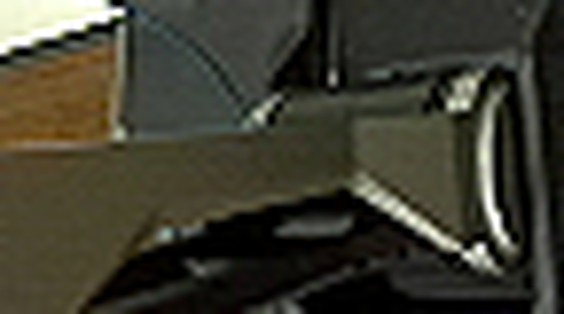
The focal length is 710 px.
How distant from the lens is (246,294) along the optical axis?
288mm

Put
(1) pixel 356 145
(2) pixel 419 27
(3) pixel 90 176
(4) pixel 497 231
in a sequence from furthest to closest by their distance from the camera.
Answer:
(2) pixel 419 27, (4) pixel 497 231, (1) pixel 356 145, (3) pixel 90 176

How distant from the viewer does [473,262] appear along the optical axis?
39.2 cm

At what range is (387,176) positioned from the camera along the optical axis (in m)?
0.341

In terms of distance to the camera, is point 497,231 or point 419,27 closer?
point 497,231

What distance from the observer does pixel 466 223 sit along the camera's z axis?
0.374 m

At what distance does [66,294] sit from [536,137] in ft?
0.915

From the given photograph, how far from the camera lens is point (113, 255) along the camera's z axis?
0.218 m

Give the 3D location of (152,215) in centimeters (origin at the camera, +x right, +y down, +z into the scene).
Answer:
(-3.8, 1.7, 23.0)

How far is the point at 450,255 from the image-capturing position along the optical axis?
0.381 metres

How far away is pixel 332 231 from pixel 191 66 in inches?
12.29

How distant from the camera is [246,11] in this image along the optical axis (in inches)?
24.04

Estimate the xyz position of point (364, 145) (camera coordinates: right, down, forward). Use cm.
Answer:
(3.8, -0.5, 33.2)

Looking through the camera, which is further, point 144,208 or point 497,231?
point 497,231

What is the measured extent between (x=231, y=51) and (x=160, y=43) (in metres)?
0.088

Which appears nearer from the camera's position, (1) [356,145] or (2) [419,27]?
(1) [356,145]

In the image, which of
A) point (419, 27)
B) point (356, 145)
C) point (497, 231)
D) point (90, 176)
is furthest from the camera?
point (419, 27)

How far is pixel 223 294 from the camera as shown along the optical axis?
0.279 meters

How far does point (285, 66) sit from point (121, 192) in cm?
36.4

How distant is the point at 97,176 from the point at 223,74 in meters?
0.412

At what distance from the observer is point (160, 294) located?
0.259 m

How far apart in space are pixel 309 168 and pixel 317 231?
0.083m

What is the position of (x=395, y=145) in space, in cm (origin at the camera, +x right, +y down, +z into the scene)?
(5.5, -0.5, 34.5)
